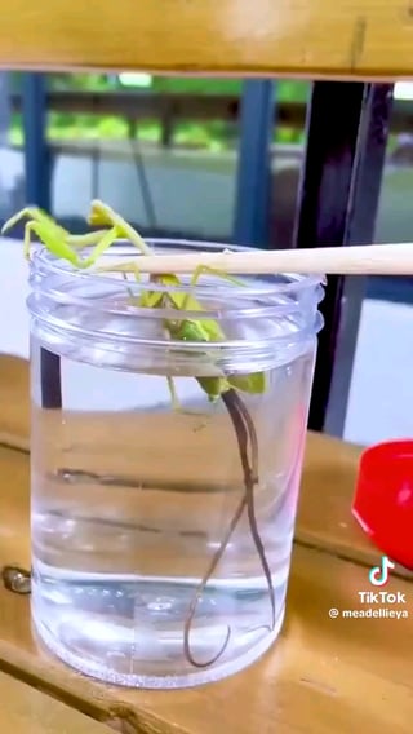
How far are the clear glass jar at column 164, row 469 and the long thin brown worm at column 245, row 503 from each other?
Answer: From the clear glass jar at column 164, row 469 to the long thin brown worm at column 245, row 503 it is 1.0 inches.
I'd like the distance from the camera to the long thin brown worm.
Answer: Measured from the camera, the long thin brown worm is 15.4 inches away.
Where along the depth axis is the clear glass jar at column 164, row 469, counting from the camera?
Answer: The camera sees the clear glass jar at column 164, row 469 at a depth of 15.3 inches.
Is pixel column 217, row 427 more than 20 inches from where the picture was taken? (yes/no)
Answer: no
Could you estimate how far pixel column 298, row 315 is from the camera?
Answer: The distance from the camera to pixel column 298, row 315 is 14.9 inches.
